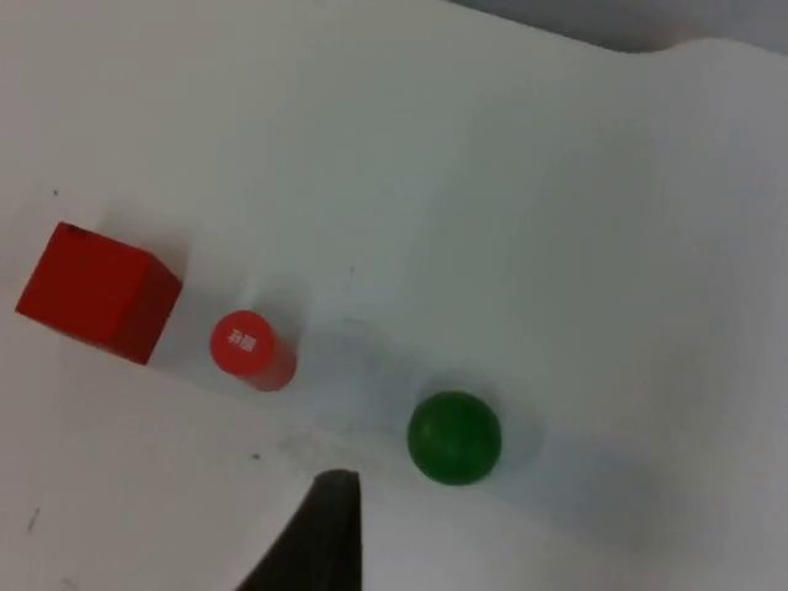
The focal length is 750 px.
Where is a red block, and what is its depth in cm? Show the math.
Location: (100, 289)
Edge pixels: (80, 339), (122, 244)
Apparent size = √((122 - 80)² + (339 - 244)²) = 104 px
Physical size ≈ 4.8 cm
Distance = focal length · physical size / apparent size = 750 · 4.8 / 104 = 34.6 cm
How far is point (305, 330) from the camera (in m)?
0.40
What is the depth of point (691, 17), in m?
0.44
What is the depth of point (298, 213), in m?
0.41
